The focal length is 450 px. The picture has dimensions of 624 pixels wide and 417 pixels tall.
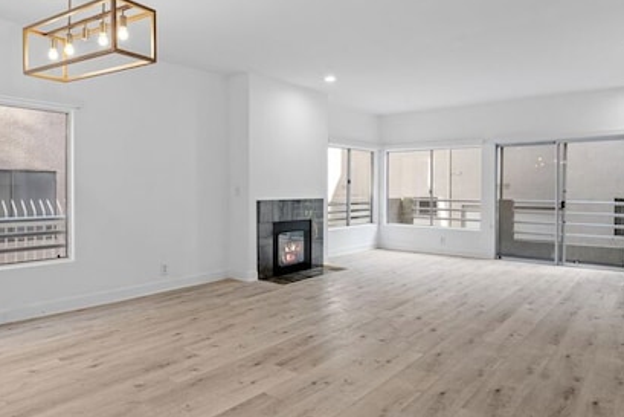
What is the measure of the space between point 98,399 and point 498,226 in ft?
24.9

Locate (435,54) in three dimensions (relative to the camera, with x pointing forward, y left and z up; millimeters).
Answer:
(5409, -1392, 1793)

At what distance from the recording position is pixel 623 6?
416 cm

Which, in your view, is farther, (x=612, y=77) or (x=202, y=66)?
(x=612, y=77)

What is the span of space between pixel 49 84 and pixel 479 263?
7009 millimetres

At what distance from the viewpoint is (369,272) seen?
6991mm

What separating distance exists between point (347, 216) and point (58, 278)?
5809 millimetres

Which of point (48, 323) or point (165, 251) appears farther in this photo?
point (165, 251)

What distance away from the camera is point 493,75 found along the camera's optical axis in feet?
21.2

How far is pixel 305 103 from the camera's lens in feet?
23.2

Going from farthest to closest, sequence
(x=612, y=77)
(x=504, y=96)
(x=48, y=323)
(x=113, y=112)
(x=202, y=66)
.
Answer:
1. (x=504, y=96)
2. (x=612, y=77)
3. (x=202, y=66)
4. (x=113, y=112)
5. (x=48, y=323)

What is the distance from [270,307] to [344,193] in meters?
4.54

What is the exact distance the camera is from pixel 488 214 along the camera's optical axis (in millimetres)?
8593

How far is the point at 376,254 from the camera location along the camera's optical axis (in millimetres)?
8861

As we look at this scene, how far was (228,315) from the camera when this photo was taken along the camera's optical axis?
450 cm

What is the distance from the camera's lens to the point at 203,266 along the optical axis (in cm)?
593

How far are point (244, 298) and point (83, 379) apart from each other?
2415 mm

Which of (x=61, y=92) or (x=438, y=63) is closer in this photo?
(x=61, y=92)

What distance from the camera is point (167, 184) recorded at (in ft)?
17.7

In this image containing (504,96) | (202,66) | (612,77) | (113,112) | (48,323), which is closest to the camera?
(48,323)

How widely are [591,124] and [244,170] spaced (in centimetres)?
544

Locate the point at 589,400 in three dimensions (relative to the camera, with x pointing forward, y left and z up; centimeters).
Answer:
(308, -163, -114)

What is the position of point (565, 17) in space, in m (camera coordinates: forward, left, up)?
(4.36, -2.23, 1.72)
